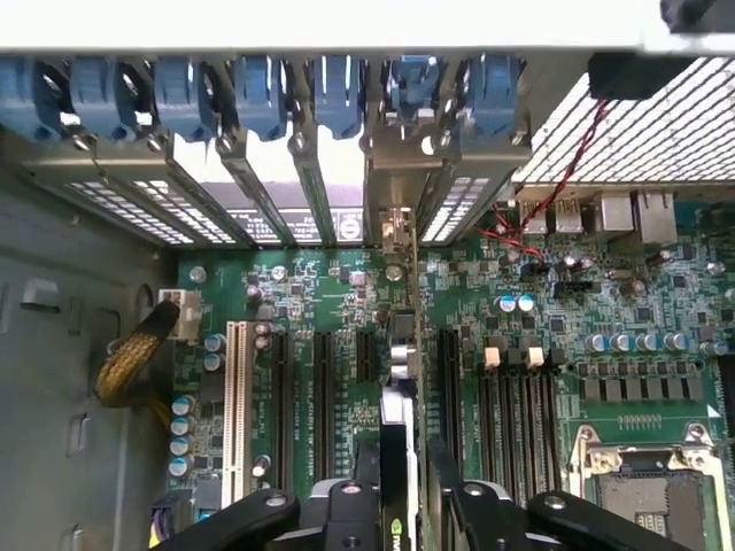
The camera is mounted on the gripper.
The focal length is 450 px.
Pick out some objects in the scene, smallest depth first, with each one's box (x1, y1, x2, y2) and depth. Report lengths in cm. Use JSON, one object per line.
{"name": "blue plastic clip", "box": [467, 54, 519, 138], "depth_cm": 11.2}
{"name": "blue plastic clip", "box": [315, 55, 362, 140], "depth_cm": 11.2}
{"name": "blue plastic clip", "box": [0, 57, 62, 142], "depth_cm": 11.2}
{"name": "blue plastic clip", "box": [154, 57, 217, 142], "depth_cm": 11.3}
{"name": "blue plastic clip", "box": [70, 57, 137, 142], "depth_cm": 11.3}
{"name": "blue plastic clip", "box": [234, 55, 287, 141], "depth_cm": 11.3}
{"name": "blue plastic clip", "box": [390, 55, 440, 121], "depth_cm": 11.7}
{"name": "white PCI slot", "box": [222, 321, 255, 509], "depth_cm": 21.6}
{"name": "black RAM slot", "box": [519, 374, 546, 498], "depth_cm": 21.7}
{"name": "black PCIe slot", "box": [500, 373, 523, 503], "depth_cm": 21.7}
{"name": "black RAM slot", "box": [540, 372, 562, 491], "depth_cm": 21.9}
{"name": "black RAM slot", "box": [438, 329, 463, 472], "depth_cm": 22.1}
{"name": "black PCIe slot", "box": [271, 333, 295, 492], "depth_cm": 22.2}
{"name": "black RAM slot", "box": [479, 373, 497, 481], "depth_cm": 22.3}
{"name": "black PCIe slot", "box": [314, 332, 335, 481], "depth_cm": 22.4}
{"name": "black RAM slot", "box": [356, 329, 379, 382], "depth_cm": 22.4}
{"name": "green motherboard", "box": [170, 204, 735, 550], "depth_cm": 22.6}
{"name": "black RAM slot", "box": [718, 355, 735, 458], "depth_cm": 22.6}

